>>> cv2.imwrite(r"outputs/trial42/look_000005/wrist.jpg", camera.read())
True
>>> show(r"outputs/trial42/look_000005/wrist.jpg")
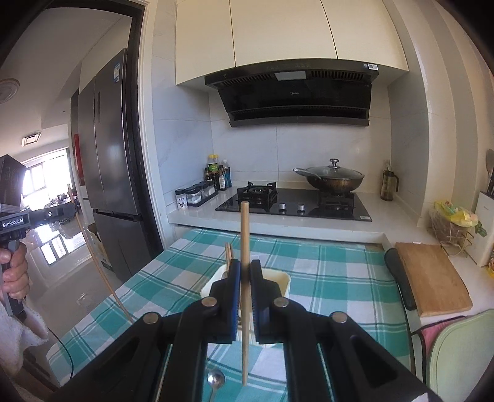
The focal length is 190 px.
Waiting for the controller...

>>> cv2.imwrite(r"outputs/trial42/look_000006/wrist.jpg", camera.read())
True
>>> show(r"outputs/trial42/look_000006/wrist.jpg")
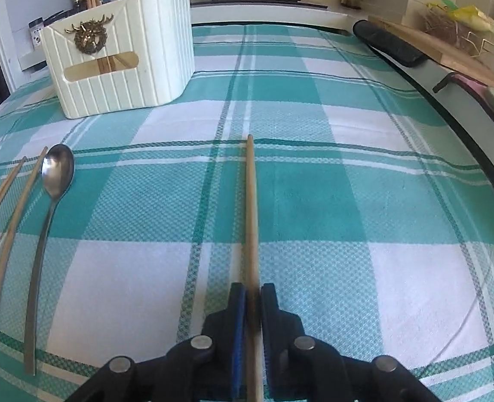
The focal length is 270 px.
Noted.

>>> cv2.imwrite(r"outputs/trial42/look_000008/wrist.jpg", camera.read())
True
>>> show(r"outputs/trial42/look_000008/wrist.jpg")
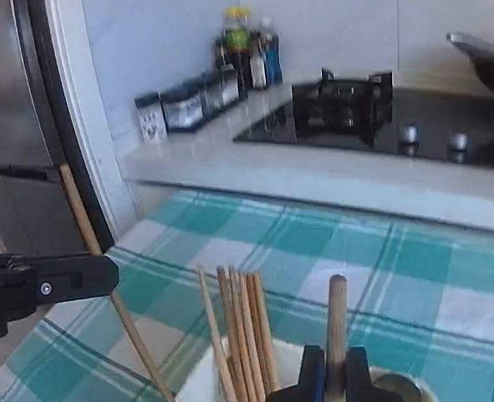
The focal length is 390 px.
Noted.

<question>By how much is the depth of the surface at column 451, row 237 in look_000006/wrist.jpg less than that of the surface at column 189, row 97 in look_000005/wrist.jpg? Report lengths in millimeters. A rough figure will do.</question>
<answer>864</answer>
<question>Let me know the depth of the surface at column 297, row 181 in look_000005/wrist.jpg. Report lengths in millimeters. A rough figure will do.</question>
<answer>1234</answer>
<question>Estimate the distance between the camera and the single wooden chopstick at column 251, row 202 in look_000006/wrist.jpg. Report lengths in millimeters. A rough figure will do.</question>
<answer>160</answer>
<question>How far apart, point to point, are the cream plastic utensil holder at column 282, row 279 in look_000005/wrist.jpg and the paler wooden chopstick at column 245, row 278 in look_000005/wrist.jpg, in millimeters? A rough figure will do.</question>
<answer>297</answer>
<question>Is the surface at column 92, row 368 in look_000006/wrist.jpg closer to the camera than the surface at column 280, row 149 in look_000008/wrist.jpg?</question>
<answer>yes</answer>
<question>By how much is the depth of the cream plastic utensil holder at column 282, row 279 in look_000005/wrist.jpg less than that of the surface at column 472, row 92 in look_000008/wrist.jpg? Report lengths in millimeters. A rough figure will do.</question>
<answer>523</answer>
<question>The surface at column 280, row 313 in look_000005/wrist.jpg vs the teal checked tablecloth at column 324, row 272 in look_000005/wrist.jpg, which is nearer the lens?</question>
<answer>surface at column 280, row 313 in look_000005/wrist.jpg</answer>
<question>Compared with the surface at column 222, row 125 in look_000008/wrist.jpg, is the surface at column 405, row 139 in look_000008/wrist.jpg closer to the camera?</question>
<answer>yes</answer>
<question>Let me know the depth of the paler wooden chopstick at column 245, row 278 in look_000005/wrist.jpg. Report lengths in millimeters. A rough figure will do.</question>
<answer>111</answer>
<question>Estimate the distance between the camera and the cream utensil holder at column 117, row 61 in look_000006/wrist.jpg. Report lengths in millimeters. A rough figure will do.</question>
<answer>215</answer>
